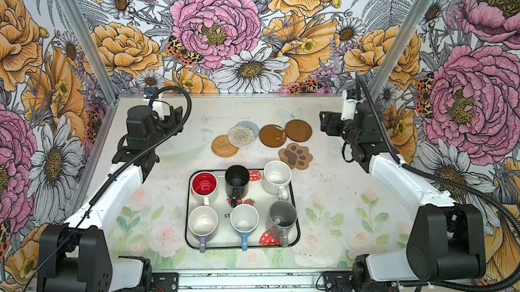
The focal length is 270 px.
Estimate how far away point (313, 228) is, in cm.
86.2
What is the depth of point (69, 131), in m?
0.956
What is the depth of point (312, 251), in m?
0.819
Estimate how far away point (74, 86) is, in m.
0.994
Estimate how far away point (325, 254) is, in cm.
81.6
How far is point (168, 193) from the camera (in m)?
0.944
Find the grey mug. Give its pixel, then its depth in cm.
(283, 215), 84.9 cm
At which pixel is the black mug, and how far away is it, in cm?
(237, 177), 92.1 cm
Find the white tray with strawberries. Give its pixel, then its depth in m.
(211, 220), 0.854 m
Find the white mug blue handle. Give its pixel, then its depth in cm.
(244, 219), 85.7 cm
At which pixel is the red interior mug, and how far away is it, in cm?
(204, 184), 93.2 cm
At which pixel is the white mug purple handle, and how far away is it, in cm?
(203, 220), 86.0 cm
